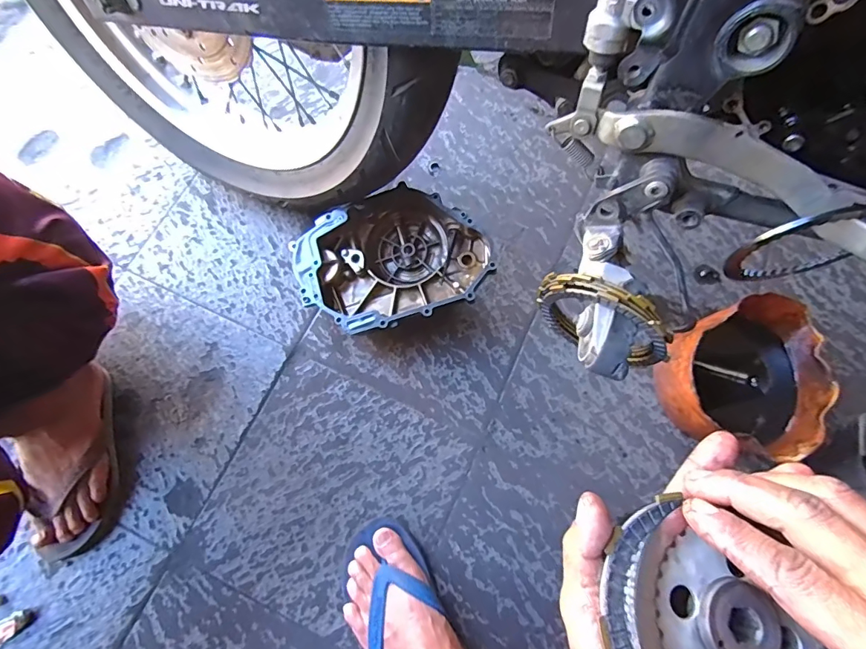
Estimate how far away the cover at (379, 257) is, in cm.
65.0
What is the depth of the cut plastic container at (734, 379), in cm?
59.6
